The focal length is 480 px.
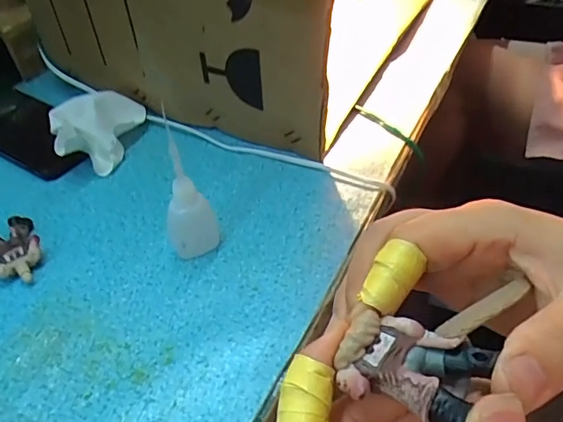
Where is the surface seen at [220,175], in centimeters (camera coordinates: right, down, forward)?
(-5.3, -3.0, 41.5)

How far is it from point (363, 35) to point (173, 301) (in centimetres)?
54.7

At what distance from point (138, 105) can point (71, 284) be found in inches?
7.84

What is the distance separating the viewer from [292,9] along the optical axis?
0.32m

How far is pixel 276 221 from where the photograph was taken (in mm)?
376

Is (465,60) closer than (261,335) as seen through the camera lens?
No

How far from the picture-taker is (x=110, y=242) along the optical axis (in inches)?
14.43

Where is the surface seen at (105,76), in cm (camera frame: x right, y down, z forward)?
(-17.5, -13.3, 47.1)

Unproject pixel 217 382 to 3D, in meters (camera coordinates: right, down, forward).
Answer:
(-0.038, 0.102, 0.285)

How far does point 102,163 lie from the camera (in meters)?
0.42

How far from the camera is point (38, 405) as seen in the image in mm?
279

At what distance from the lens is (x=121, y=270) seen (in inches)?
13.64

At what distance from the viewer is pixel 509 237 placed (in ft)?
0.58

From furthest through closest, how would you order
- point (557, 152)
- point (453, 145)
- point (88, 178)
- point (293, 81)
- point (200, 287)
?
point (453, 145)
point (557, 152)
point (88, 178)
point (293, 81)
point (200, 287)

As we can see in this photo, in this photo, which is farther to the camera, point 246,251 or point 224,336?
point 246,251

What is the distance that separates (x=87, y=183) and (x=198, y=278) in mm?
152

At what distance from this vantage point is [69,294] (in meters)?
0.33

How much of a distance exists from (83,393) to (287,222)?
182mm

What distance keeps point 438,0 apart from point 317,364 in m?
0.63

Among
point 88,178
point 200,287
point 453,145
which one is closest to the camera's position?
point 200,287

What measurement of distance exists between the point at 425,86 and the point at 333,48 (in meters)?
0.16

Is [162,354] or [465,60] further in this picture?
[465,60]

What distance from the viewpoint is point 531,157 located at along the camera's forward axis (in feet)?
2.47
